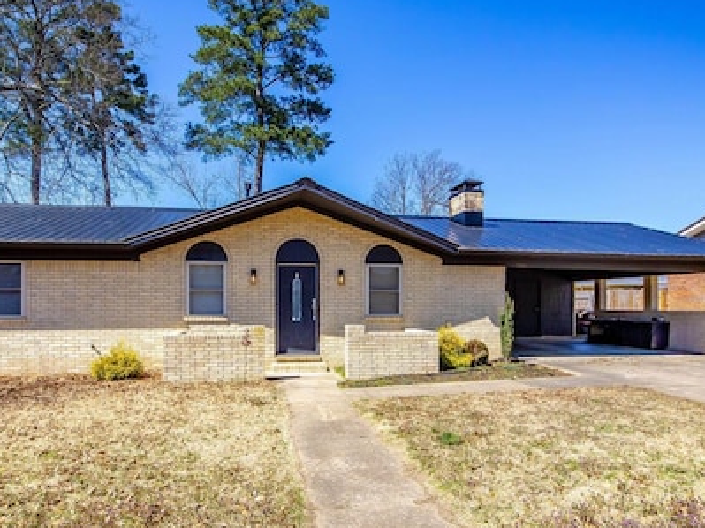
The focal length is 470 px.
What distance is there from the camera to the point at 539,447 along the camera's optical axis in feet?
17.4

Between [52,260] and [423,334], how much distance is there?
8.38m

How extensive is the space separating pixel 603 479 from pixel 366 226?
26.1ft

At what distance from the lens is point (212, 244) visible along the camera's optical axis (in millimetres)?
10796

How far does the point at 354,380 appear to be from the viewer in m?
9.37

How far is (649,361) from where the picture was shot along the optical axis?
1255cm

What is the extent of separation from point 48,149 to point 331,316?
15.2 meters

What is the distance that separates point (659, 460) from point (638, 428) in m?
1.23

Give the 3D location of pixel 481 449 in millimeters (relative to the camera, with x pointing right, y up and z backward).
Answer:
(1430, -2109, -5234)

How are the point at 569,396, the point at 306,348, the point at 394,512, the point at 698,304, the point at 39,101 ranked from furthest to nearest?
the point at 39,101 → the point at 698,304 → the point at 306,348 → the point at 569,396 → the point at 394,512

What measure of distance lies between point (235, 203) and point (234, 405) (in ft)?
15.7

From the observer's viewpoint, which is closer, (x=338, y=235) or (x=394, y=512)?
(x=394, y=512)

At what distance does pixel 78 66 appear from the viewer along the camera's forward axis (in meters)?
17.8

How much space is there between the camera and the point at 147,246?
10.3 m

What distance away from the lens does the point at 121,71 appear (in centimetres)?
1953

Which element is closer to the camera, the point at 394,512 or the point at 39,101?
the point at 394,512

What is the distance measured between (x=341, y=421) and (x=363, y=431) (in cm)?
56

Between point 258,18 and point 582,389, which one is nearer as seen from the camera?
point 582,389

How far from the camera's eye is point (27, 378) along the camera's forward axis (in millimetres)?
9262

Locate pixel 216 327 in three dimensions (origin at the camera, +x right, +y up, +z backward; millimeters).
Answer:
(-3150, -1482, -10359)

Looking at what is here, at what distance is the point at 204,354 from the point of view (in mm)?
8956

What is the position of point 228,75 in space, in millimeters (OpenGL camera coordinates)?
(-5470, 8115, -20508)

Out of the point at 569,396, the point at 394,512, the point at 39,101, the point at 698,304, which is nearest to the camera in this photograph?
the point at 394,512
